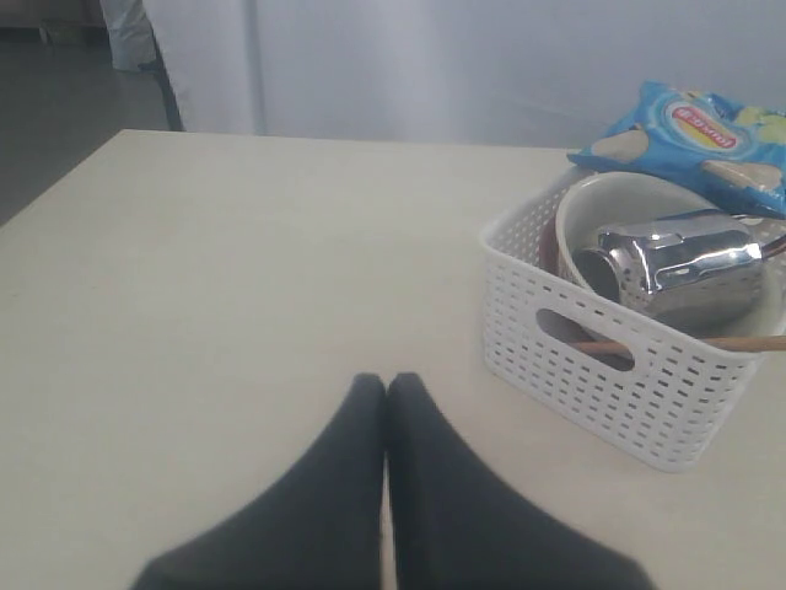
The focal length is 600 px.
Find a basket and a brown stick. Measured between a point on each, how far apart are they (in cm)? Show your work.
Basket: at (658, 406), depth: about 29.8 cm
Brown stick: at (730, 343), depth: about 27.5 cm
Difference across the image: about 4.0 cm
Depth difference = 29.8 - 27.5 = 2.3 cm
Total distance = sqrt(difference across the image^2 + depth difference^2) = sqrt(4.0^2 + 2.3^2) = 4.6 cm
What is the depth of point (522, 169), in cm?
68.7
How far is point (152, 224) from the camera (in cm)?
56.7
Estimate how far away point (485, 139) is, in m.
0.95
